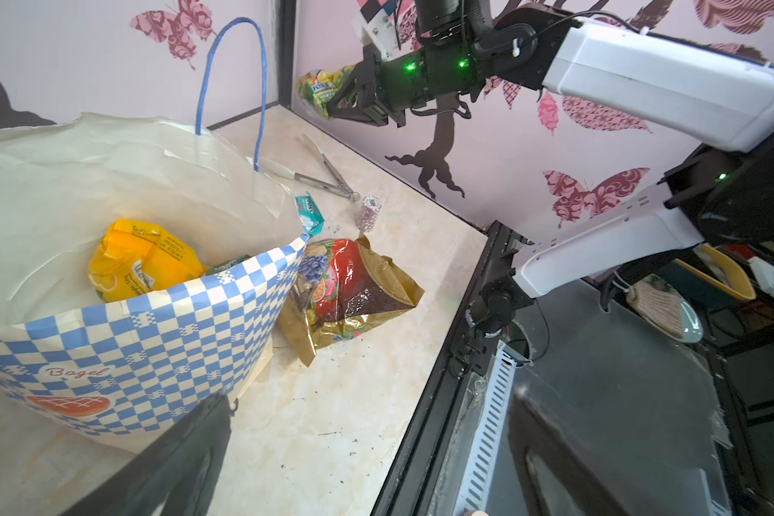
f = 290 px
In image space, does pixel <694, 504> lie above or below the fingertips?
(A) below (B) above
(A)
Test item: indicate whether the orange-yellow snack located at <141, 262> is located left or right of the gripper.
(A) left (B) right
(A)
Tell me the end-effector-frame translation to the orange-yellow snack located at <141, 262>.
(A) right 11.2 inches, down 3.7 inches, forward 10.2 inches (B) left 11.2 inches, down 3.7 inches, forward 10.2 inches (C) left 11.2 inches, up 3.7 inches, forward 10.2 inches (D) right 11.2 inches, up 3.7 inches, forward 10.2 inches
(B)
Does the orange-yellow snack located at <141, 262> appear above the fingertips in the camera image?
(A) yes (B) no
(A)
